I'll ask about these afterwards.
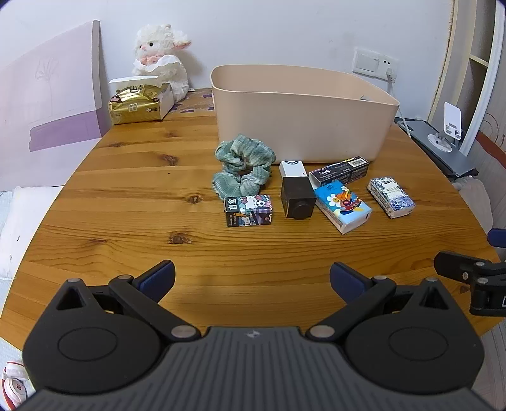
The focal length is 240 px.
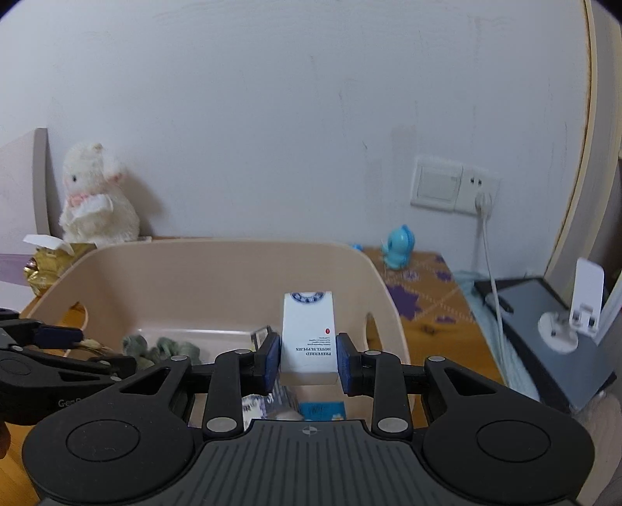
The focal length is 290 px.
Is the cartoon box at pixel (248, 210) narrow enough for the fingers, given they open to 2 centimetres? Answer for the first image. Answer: no
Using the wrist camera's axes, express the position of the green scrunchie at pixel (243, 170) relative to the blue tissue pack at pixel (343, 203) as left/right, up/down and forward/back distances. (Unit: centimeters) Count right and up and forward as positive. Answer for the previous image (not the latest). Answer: [-12.2, 4.3, 3.2]
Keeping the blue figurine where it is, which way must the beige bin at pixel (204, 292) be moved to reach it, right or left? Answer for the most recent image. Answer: right
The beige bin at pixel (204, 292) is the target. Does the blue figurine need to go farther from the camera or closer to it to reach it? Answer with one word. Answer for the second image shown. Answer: closer
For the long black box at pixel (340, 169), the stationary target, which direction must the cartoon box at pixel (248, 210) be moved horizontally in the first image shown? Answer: right
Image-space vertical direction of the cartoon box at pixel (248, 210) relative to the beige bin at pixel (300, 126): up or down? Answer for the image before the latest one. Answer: down
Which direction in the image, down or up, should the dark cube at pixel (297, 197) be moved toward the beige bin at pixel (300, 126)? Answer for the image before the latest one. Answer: up
